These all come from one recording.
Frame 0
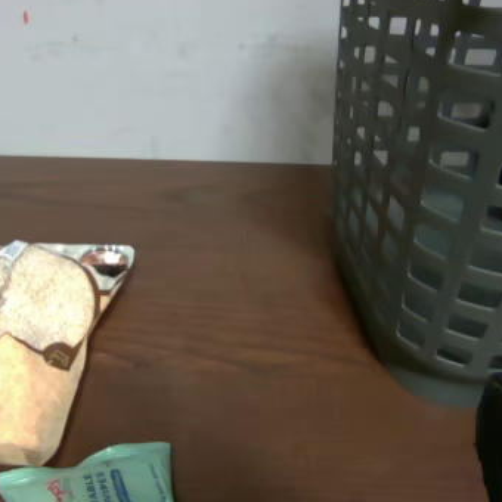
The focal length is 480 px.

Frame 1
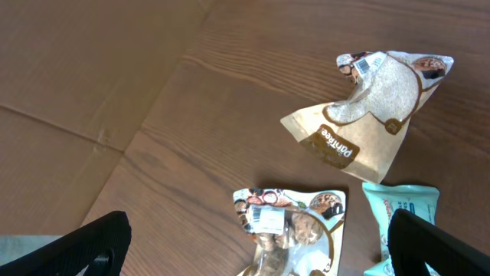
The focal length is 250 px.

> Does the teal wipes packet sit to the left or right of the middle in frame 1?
Right.
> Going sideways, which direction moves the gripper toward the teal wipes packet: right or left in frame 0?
Left.
